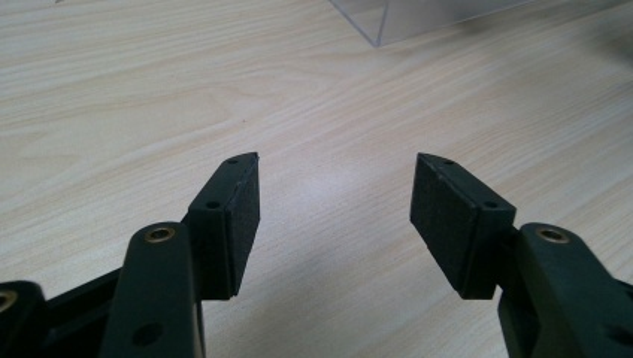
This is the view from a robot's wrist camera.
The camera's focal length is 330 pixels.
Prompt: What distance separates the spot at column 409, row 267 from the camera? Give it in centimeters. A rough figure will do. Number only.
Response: 14

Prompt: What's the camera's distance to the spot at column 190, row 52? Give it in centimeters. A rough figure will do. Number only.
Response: 20

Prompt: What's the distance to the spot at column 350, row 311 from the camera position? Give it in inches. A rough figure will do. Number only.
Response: 5

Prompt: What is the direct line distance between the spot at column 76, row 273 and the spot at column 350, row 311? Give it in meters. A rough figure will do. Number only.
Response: 0.11

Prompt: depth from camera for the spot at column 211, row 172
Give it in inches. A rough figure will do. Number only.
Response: 6

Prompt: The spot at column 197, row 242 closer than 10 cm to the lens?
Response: Yes

